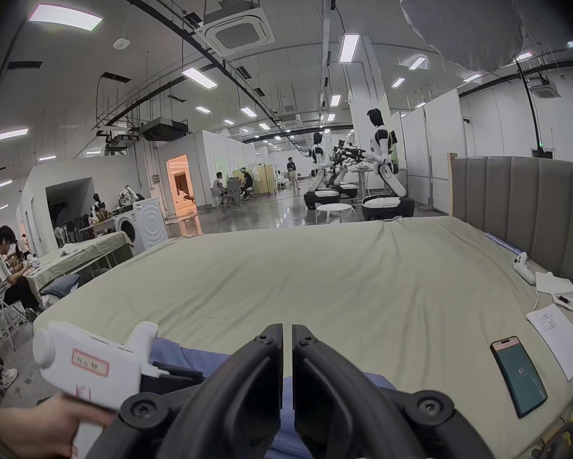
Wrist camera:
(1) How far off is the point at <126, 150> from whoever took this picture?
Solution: The depth of the point at <126, 150> is 19.5ft.
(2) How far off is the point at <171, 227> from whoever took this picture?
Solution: The depth of the point at <171, 227> is 16.6ft.
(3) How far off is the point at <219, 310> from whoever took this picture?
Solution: The depth of the point at <219, 310> is 1.4ft.
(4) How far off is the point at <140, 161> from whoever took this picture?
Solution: The depth of the point at <140, 161> is 20.6ft.
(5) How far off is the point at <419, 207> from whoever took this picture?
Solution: The depth of the point at <419, 207> is 10.0ft.
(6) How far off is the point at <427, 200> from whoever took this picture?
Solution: The depth of the point at <427, 200> is 9.9ft.
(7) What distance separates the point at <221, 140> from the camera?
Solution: The point at <221, 140> has a depth from the camera of 25.5ft.
